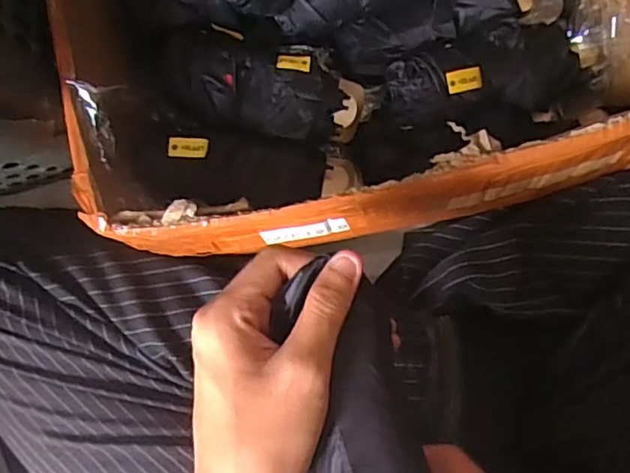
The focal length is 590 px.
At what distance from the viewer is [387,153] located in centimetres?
50.3

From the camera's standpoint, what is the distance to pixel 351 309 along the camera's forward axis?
0.883 feet

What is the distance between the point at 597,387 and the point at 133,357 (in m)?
0.320

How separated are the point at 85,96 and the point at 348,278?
223 mm

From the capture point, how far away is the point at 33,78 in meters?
0.393

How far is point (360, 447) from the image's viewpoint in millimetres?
252

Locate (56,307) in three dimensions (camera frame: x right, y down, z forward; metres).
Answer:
(-0.181, 0.050, 0.416)

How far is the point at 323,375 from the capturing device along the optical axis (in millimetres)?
249

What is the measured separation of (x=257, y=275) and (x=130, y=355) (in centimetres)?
19.5

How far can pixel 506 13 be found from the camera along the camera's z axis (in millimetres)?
496

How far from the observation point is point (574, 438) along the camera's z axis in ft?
1.295

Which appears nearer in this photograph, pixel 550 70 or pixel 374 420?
pixel 374 420

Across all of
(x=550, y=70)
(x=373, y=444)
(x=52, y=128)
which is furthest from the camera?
(x=550, y=70)

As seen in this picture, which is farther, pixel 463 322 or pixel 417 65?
pixel 417 65

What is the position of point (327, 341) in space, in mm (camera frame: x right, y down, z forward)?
(5, 45, 256)

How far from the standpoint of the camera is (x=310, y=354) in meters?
0.246

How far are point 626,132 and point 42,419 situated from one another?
16.70 inches

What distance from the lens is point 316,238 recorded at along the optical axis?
0.429m

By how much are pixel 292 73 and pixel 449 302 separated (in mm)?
217

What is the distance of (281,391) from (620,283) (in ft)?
0.933

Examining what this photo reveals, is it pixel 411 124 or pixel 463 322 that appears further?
pixel 411 124

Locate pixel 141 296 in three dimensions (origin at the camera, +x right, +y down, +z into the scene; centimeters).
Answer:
(-12.4, 4.3, 42.4)

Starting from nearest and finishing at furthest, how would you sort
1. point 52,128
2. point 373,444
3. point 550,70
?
point 373,444 < point 52,128 < point 550,70
